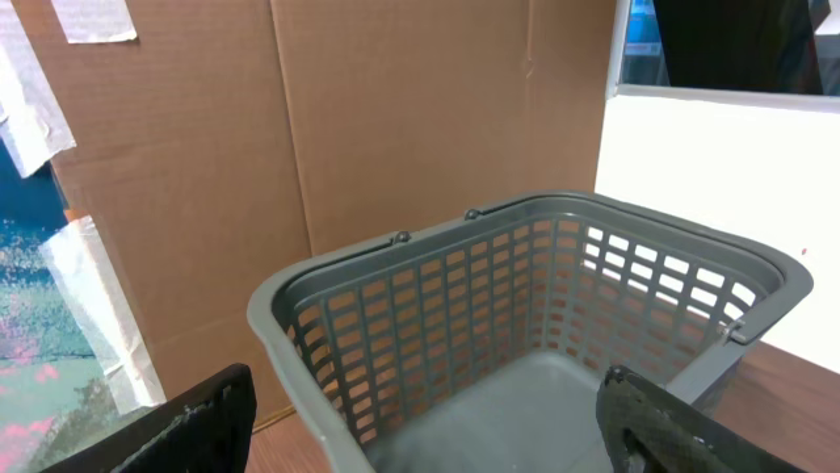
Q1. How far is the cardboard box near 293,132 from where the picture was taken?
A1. Roughly 46 centimetres.

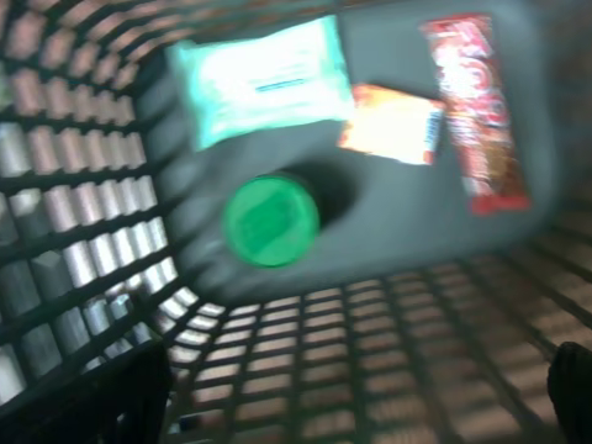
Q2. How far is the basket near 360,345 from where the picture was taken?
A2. Roughly 27 centimetres.

